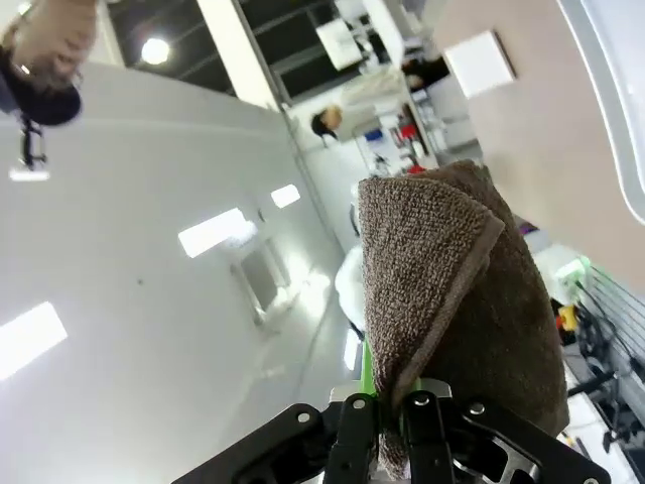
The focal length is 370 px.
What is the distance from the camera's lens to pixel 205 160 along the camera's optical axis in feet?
10.327

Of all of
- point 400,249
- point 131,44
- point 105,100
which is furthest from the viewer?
point 131,44

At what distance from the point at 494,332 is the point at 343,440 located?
0.080m

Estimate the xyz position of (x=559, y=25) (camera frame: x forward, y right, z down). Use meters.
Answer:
(0.338, 0.316, -0.295)

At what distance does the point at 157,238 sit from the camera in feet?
7.476

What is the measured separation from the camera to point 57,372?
130.6 cm

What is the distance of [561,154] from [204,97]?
368.5 centimetres

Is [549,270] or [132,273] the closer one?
[549,270]

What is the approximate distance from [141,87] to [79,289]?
1.804 meters

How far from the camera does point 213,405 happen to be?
2198mm

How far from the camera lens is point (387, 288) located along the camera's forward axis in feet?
0.378

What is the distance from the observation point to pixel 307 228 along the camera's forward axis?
509.8 centimetres

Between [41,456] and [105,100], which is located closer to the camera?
[41,456]

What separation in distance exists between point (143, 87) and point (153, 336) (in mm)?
1975

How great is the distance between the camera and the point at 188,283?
7.970 ft

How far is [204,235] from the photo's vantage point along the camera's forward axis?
278.8 centimetres

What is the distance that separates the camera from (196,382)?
2.147 metres

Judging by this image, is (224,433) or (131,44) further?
(131,44)

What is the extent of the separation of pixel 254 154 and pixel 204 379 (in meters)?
2.864

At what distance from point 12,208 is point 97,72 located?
1.318 meters

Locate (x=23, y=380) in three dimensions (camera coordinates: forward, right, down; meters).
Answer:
(1.126, -1.246, 0.545)

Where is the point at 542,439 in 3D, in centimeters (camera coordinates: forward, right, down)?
(7.2, 5.7, 4.7)

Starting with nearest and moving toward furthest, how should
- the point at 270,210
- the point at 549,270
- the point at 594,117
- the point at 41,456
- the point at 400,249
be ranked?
1. the point at 400,249
2. the point at 594,117
3. the point at 549,270
4. the point at 41,456
5. the point at 270,210
